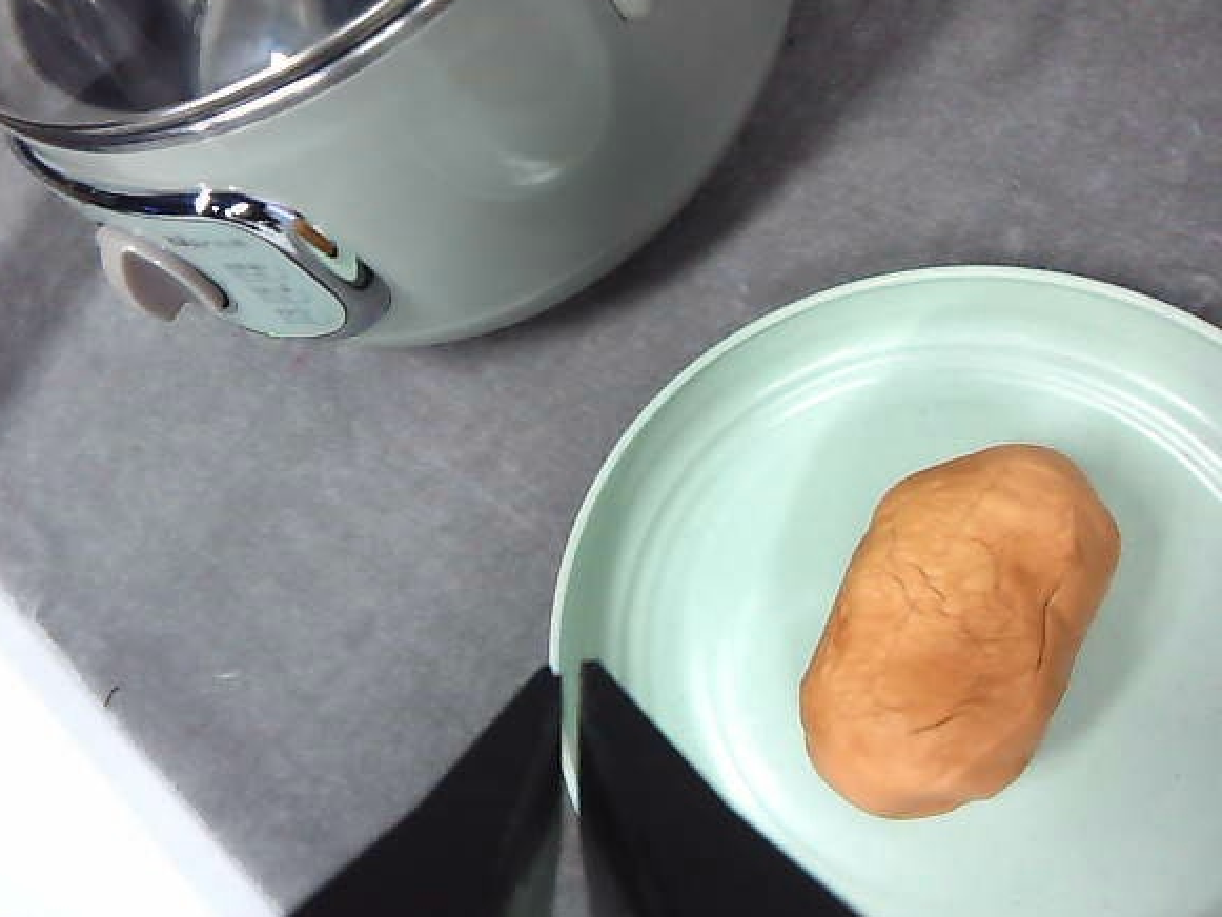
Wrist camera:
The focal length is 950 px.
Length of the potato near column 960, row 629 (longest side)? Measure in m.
0.088 meters
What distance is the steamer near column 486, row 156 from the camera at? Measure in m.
0.237 meters
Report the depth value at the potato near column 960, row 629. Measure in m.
0.198 meters
